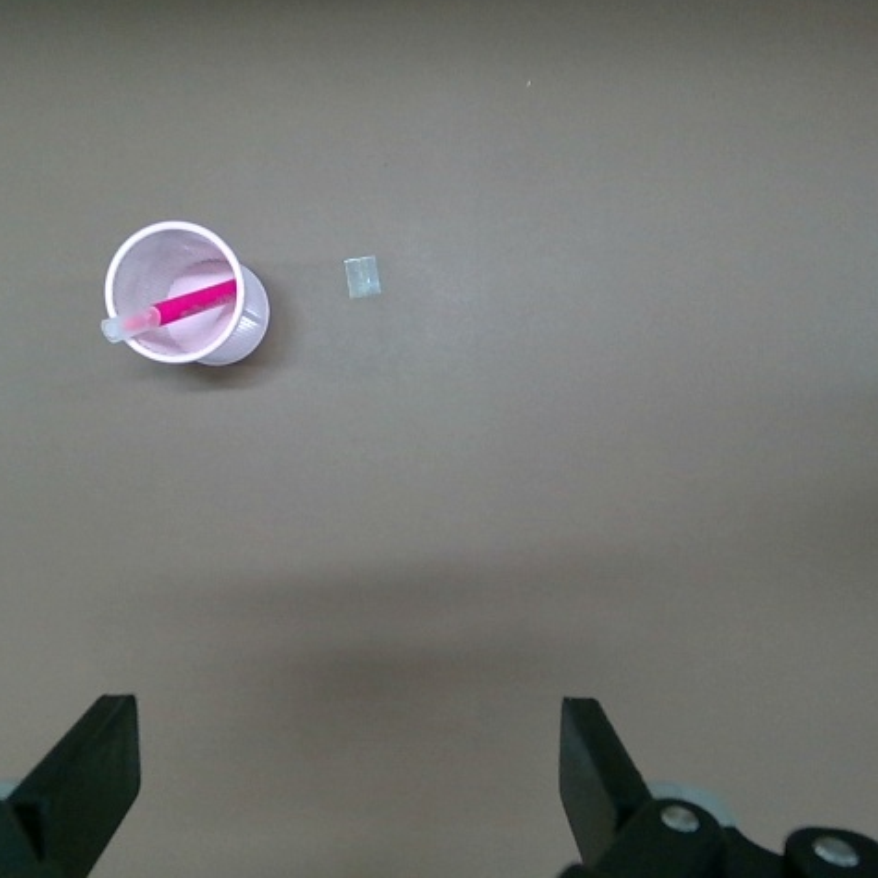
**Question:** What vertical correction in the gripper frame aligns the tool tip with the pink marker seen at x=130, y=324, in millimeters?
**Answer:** 111 up

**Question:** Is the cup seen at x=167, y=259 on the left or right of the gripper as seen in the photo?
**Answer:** left

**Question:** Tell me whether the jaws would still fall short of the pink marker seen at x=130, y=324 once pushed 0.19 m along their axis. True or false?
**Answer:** true

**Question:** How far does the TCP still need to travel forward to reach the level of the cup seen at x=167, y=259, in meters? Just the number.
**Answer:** 0.337

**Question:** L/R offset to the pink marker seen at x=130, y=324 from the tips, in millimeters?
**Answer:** 161 to the left

